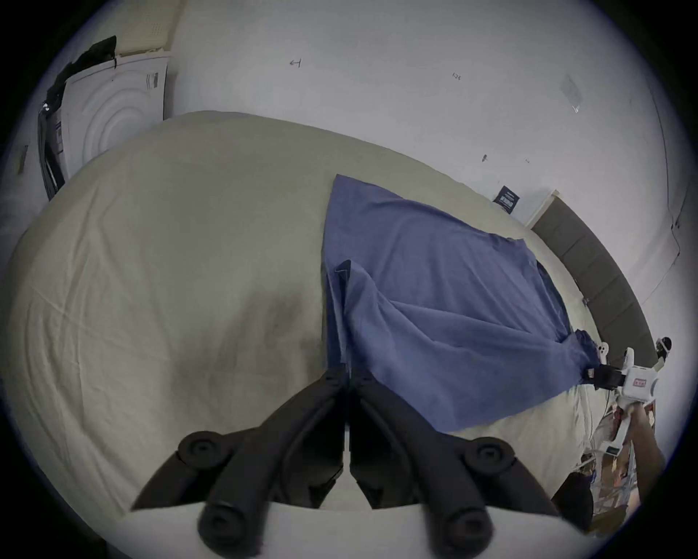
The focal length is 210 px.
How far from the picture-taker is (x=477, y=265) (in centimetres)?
30.6

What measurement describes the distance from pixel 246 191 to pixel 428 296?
276 millimetres

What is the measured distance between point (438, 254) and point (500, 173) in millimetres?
1029

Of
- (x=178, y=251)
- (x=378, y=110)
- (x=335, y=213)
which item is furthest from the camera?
(x=378, y=110)

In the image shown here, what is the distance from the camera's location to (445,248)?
0.305m

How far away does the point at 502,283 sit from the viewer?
0.304m

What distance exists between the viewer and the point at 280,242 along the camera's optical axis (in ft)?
0.677

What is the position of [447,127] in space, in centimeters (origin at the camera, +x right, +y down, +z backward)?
(44.4, -69.3, -69.7)

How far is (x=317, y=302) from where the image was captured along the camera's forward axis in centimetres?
18.1

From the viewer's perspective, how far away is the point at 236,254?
0.594 feet

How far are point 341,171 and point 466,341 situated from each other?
1.217 ft

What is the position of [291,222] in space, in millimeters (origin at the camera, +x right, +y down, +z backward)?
(-69, -69, -231)

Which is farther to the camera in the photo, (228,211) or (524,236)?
(524,236)

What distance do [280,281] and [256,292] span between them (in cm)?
2.5

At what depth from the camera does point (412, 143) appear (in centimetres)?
77.2

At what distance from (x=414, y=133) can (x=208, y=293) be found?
0.977 metres

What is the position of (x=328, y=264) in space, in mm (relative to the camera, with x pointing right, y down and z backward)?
(-21, -16, -211)

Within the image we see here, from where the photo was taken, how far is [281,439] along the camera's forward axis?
50 mm

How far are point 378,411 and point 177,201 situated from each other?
311 millimetres

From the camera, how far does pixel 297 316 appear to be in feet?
0.553

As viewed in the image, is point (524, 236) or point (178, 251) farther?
point (524, 236)

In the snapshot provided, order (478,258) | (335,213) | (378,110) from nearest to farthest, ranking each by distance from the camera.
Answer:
(335,213) < (478,258) < (378,110)

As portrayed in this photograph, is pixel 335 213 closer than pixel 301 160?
Yes
